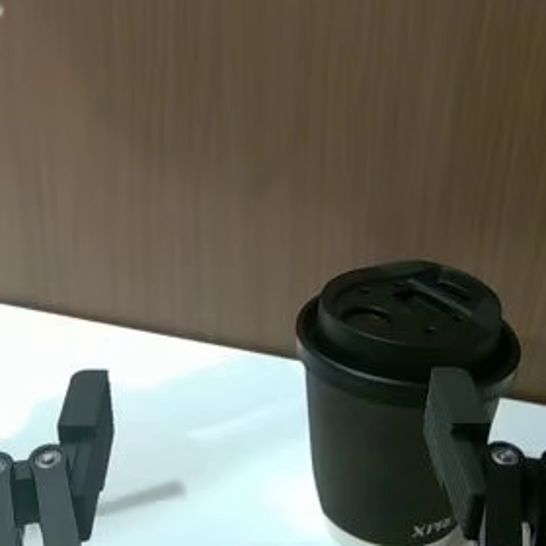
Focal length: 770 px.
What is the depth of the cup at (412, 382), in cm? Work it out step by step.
True size ≈ 11.7 cm
Opposite edges: (398, 262), (432, 543)
Apparent size = √((432 − 398)² + (543 − 262)²) = 283 px
Depth = focal length × true size ÷ apparent size = 770 × 11.7 ÷ 283 = 31.8 cm
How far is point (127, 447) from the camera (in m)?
0.393
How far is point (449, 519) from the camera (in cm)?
31.5
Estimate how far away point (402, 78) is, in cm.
39.6
